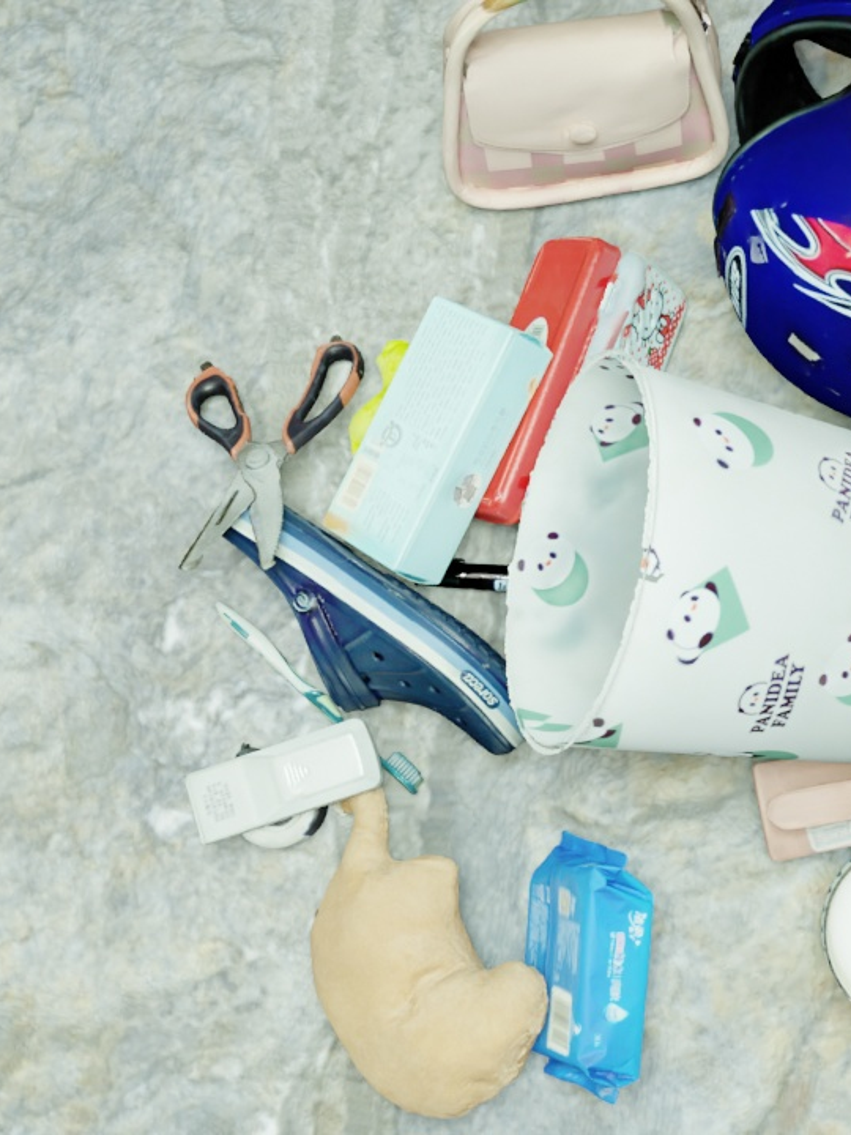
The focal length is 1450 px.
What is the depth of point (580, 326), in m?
0.930
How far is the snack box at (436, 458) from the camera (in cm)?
93.6
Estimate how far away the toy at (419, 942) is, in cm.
93.1
